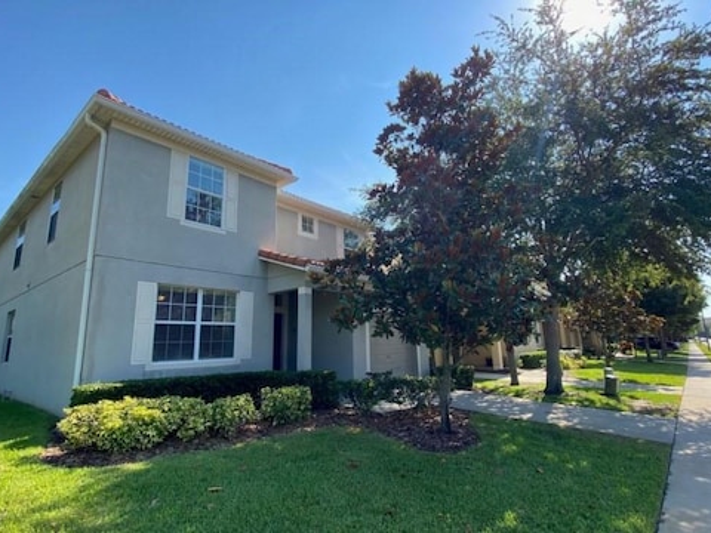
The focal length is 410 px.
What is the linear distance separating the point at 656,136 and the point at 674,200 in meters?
1.79

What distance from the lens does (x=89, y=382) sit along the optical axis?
27.7 ft

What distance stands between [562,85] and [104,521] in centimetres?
1415

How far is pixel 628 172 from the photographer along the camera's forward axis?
1188 centimetres

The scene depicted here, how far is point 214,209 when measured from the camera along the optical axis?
10996 millimetres

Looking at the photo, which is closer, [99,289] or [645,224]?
[99,289]

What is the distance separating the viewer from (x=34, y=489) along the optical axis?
5008 millimetres

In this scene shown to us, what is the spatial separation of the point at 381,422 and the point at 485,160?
225 inches

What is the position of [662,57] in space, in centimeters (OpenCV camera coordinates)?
(860, -586, 1118)

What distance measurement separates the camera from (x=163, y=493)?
15.6ft

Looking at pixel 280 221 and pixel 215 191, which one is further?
pixel 280 221

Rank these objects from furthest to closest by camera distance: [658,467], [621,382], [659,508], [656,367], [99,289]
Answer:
[656,367] → [621,382] → [99,289] → [658,467] → [659,508]

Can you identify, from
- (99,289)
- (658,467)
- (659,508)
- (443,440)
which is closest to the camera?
(659,508)

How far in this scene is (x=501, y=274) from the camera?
251 inches

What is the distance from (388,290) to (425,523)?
399 cm

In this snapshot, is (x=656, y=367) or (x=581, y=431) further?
(x=656, y=367)

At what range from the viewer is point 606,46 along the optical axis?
11.5 m

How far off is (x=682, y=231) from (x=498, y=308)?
9393 mm

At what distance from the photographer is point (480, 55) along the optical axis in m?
7.74

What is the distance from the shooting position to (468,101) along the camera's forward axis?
7792 millimetres

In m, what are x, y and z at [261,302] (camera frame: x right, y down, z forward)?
(-2.66, 1.03, 11.57)

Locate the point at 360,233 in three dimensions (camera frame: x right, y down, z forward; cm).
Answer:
(23, -138, 1676)

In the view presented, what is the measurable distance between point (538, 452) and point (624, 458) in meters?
1.27
